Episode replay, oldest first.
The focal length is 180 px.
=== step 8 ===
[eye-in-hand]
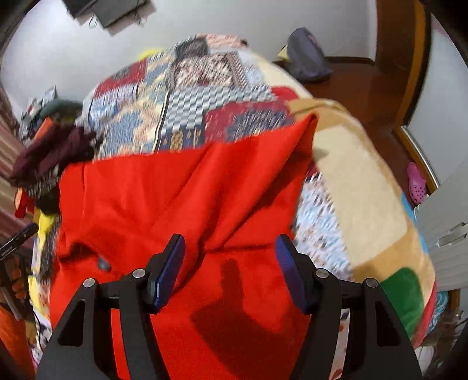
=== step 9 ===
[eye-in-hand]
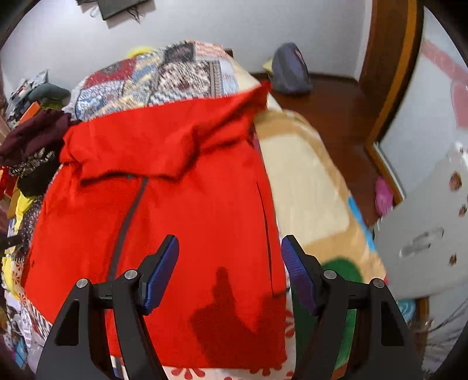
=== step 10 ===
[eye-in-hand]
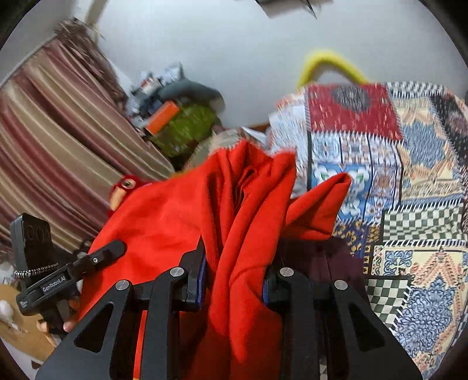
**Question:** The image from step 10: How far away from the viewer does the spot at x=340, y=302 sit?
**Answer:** Roughly 53 millimetres from the viewpoint.

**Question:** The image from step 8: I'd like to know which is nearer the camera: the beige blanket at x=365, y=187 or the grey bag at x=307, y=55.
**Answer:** Looks like the beige blanket.

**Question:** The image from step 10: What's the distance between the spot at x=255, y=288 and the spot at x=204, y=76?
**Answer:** They're about 1510 millimetres apart.

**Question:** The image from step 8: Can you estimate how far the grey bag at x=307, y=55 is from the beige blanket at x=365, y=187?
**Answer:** My estimate is 1306 millimetres.

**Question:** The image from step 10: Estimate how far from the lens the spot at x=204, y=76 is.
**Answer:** Looks like 1210 millimetres.

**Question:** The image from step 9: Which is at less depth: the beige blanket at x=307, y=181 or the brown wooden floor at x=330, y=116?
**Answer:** It looks like the beige blanket is nearer.

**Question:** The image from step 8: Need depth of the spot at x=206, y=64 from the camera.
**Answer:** Roughly 445 millimetres from the viewpoint.

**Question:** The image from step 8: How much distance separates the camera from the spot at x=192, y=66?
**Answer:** Its depth is about 445 millimetres.

